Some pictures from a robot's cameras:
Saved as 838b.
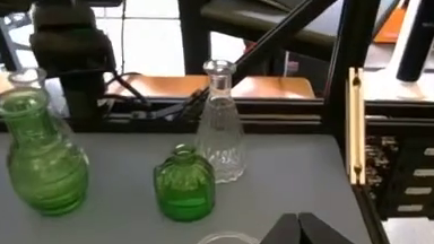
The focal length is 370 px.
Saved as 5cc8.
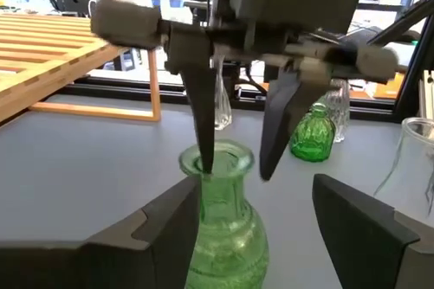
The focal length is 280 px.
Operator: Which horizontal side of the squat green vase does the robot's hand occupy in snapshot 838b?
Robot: right
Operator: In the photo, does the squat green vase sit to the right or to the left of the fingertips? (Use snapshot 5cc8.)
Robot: right
